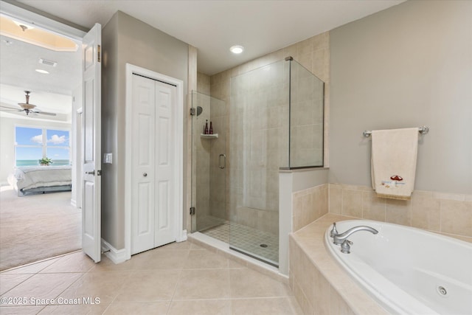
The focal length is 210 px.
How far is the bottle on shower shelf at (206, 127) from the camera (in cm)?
310.0
